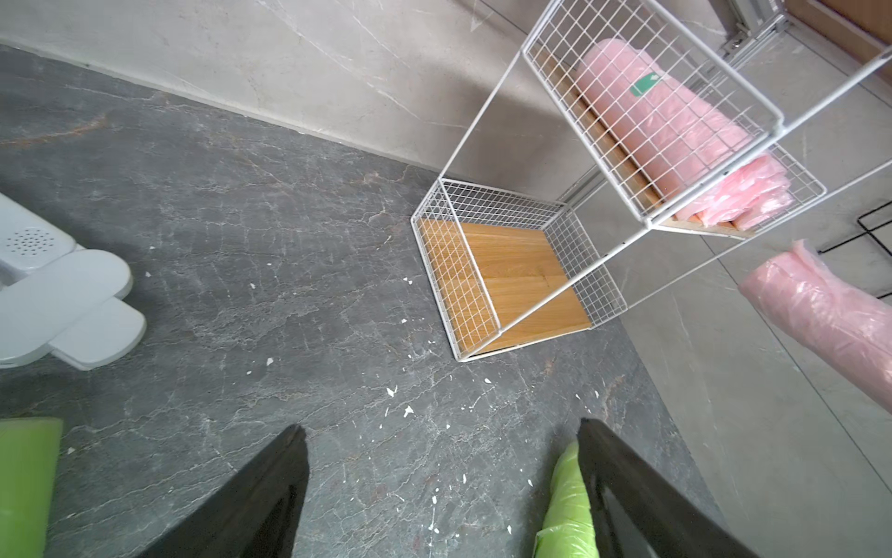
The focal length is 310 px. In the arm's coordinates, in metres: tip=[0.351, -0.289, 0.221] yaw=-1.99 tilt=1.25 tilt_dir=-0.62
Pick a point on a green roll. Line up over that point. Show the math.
Green roll: at (565, 539)
Where the gripper would land: (300, 512)
Error right in the picture ≈ 0.223 m
Error up in the picture ≈ -0.011 m
Picture right, in the arm's axes = (cos(yaw), sin(yaw)) = (cos(-1.99), sin(-1.99)) = (-0.407, -0.913)
Picture up, in the arm's axes = (-sin(yaw), cos(yaw)) = (0.913, -0.407)
Move = error right × picture right + error up × picture up = 0.223 × (-0.407, -0.913) + (-0.011) × (0.913, -0.407) = (-0.101, -0.199) m
New position = tip + move = (0.351, -0.289) + (-0.101, -0.199) = (0.250, -0.488) m
Distance to move = √((-0.101)² + (-0.199)²) = 0.223 m
Lined up already (within 0.02 m)? 0.223 ≥ 0.02, so no
